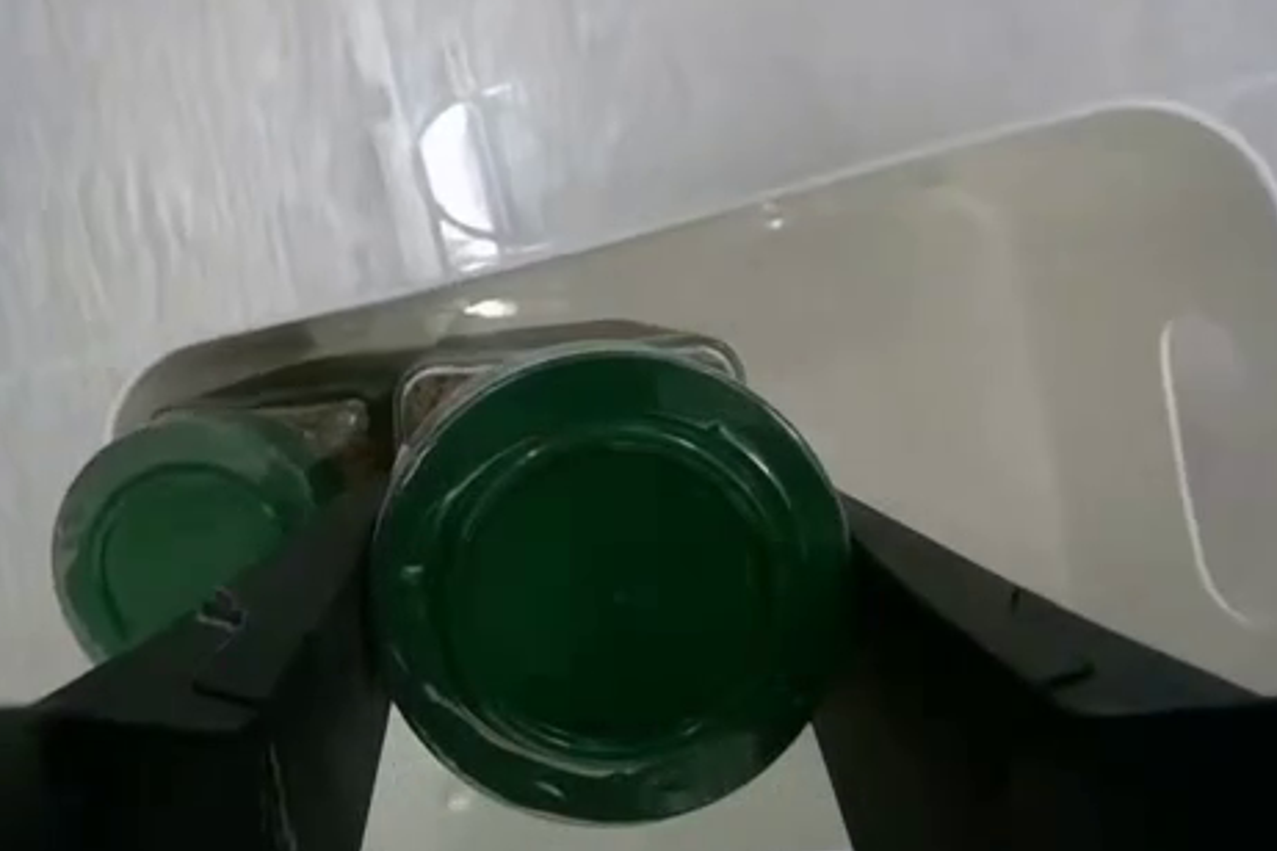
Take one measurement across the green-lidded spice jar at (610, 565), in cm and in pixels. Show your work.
Real size ≈ 4.4 cm
Opposite edges: (610, 341), (610, 821)
Size in the image = 821 - 341 = 480 px
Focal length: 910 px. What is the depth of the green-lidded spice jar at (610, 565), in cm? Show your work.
Depth = focal length · real size / size in the image = 910 · 4.4 / 480 = 8.3 cm
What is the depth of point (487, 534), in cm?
8.1
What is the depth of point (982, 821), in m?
0.066
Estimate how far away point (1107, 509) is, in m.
0.221
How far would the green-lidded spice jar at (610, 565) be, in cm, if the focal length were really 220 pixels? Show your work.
Depth = focal length · real size / size in the image = 220 · 4.4 / 480 = 2.0 cm
